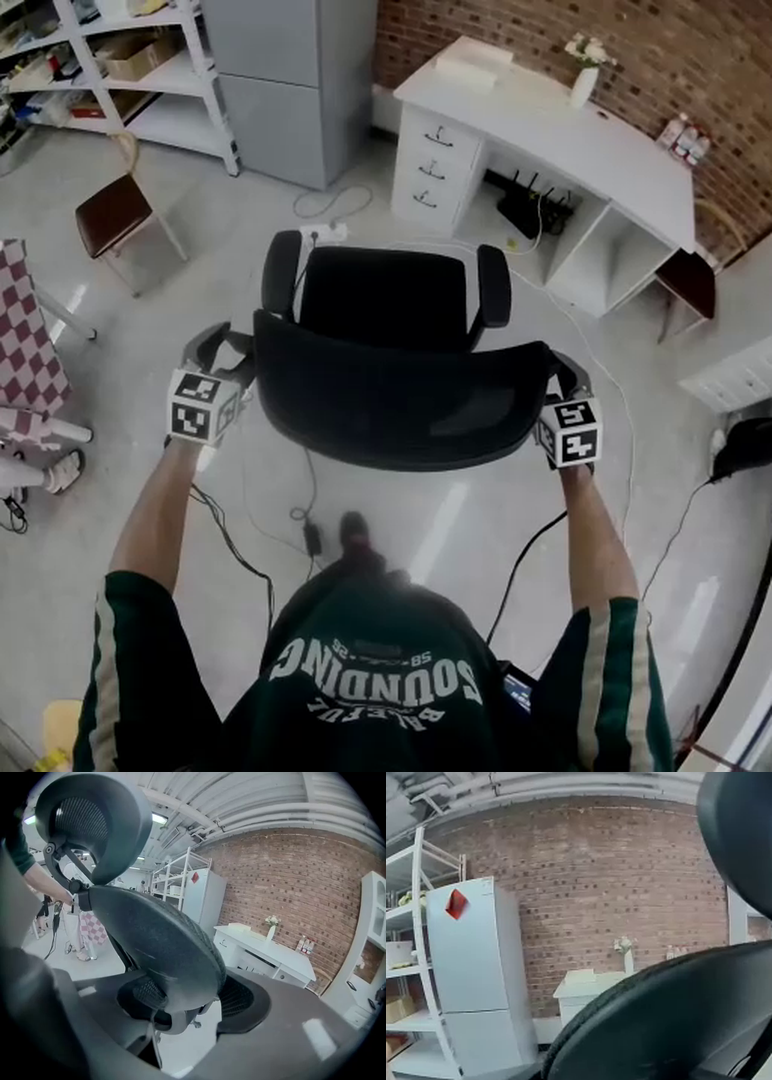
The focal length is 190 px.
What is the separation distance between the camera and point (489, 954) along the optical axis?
3.780ft

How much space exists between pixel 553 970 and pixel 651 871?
1346 millimetres

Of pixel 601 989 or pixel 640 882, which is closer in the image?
pixel 601 989

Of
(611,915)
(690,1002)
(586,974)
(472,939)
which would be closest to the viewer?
(690,1002)

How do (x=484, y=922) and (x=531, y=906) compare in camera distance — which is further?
(x=531, y=906)

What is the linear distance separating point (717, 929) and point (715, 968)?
2.195 m

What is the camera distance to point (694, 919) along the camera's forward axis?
1743 mm

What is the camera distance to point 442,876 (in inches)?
68.06

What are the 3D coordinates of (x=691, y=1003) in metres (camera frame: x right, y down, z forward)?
(0.041, 0.027, 0.057)

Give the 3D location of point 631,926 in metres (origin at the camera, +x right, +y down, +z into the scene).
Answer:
(0.491, -0.011, 1.753)

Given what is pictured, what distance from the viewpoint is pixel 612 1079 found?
0.192 ft

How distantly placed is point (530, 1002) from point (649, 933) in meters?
1.350

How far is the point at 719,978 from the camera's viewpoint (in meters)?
0.057

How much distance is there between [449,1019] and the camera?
1111 mm

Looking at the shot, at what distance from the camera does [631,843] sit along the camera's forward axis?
5.942 feet

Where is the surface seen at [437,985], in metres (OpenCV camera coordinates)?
(-0.990, 0.357, 1.124)

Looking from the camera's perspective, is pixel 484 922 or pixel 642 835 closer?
pixel 484 922

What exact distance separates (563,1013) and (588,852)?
4.743 feet

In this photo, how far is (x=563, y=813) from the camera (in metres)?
1.849

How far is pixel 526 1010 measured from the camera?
1.525 m

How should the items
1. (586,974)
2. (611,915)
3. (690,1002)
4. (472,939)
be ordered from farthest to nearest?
1. (611,915)
2. (586,974)
3. (472,939)
4. (690,1002)

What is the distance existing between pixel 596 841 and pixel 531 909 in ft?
2.922

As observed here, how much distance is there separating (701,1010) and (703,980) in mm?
12
